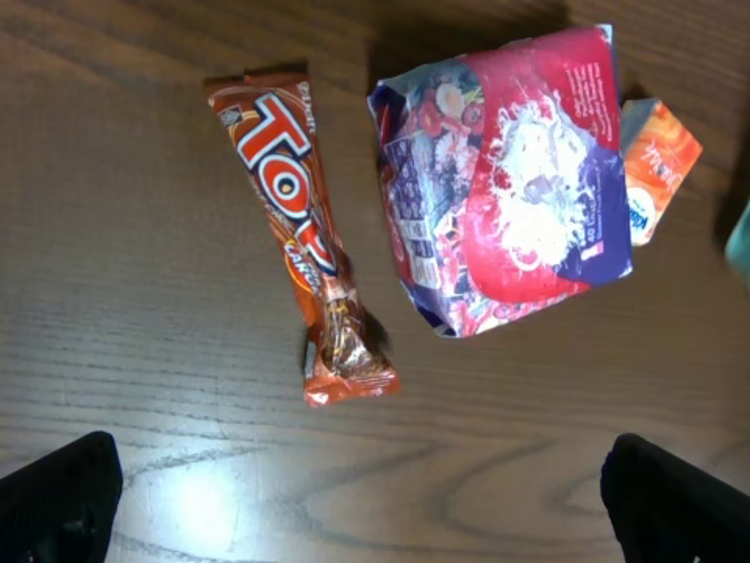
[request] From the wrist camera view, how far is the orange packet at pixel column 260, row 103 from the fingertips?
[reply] I'd put it at 18.7 cm.
